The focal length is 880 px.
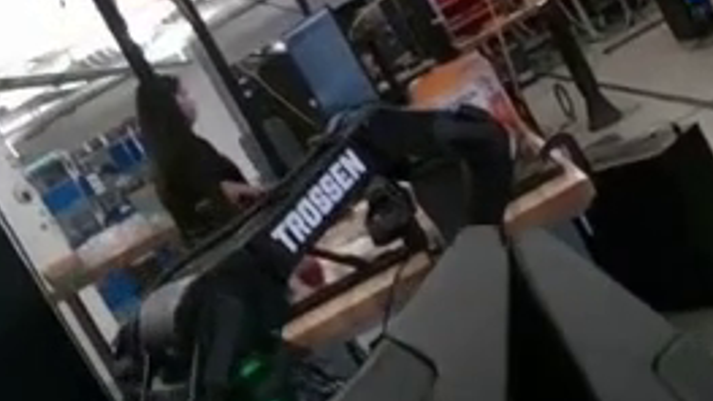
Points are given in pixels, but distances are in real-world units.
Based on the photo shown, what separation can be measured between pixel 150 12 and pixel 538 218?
329.1 cm

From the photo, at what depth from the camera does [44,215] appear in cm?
515.1

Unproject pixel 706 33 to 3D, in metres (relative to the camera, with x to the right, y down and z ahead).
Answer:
(2.299, -1.094, 5.577)

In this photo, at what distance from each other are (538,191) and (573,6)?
11.615 ft

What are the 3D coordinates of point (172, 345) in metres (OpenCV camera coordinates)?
(-0.104, 0.081, 0.517)

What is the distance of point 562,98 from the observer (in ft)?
17.299

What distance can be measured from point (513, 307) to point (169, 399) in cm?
46.0

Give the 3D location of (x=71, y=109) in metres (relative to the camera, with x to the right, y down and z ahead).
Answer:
(-1.689, -0.552, 5.337)

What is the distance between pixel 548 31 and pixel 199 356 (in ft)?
17.137

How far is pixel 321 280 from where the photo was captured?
7.184 ft

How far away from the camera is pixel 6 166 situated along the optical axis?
509.3cm

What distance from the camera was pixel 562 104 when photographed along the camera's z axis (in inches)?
207.46

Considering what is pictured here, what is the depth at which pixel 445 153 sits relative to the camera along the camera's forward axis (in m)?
0.646

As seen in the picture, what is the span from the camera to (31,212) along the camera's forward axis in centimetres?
511.7

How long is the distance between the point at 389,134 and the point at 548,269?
21.23 inches

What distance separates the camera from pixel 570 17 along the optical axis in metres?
5.466

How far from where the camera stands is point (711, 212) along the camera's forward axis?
10.378 feet
